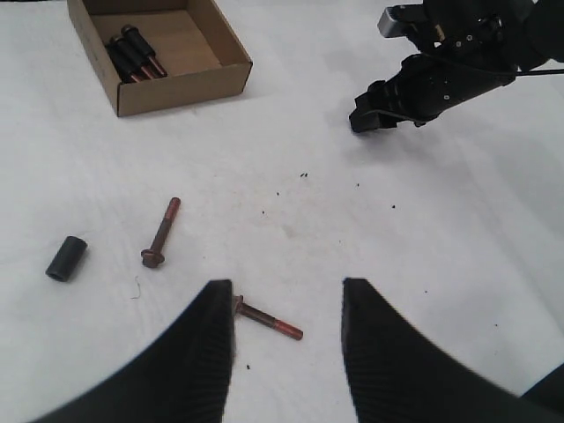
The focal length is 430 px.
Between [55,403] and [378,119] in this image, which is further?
[378,119]

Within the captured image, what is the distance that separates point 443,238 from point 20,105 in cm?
47.7

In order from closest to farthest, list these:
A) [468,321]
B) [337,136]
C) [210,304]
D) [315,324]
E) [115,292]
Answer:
1. [210,304]
2. [115,292]
3. [315,324]
4. [468,321]
5. [337,136]

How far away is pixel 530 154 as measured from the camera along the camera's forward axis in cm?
66.9

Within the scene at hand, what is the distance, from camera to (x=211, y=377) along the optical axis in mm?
90

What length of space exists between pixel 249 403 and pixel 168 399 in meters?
0.32

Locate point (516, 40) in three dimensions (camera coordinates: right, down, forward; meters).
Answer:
(0.197, -0.128, 0.369)

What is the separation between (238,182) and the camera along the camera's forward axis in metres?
0.46

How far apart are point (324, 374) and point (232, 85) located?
324mm

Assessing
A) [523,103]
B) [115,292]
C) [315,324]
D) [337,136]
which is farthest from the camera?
[523,103]

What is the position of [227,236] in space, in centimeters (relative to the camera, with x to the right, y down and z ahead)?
(-5.4, 4.3, 42.7)

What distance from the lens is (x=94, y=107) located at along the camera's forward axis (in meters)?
0.45

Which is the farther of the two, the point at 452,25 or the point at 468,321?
the point at 468,321

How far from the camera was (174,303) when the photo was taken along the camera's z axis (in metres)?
0.38

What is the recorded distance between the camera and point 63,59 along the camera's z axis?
469 millimetres

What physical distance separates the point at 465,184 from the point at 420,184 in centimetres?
7.4

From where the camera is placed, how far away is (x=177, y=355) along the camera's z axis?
79mm

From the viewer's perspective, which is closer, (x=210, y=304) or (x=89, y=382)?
(x=210, y=304)

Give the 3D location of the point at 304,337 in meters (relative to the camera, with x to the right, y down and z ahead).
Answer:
(0.020, 0.133, 0.401)

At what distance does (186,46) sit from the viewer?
0.54m

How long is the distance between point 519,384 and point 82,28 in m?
0.59

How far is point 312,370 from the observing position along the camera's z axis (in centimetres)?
38.7

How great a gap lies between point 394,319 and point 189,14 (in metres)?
0.56
